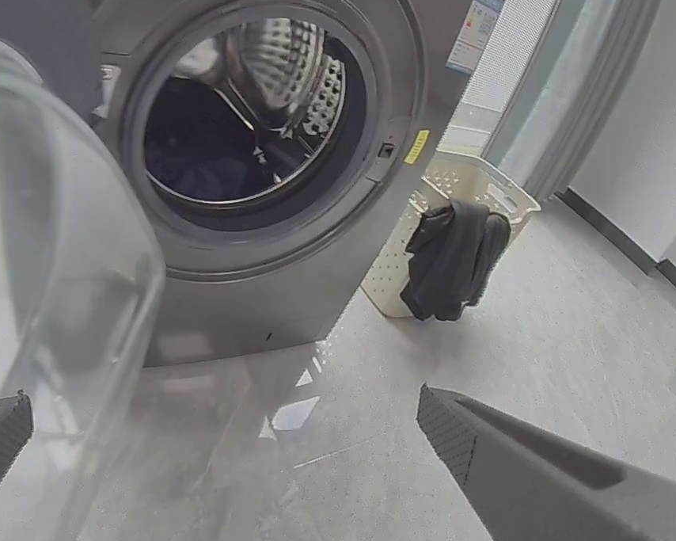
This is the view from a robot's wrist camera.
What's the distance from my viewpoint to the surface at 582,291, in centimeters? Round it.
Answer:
166 centimeters from the camera.
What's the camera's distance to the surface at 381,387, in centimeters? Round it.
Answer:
Close to 89 centimeters.
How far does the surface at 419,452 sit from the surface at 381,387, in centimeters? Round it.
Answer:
Straight line: 15 centimeters.
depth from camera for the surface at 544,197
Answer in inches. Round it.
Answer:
87 inches, roughly.
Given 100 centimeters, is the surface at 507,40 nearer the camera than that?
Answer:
no
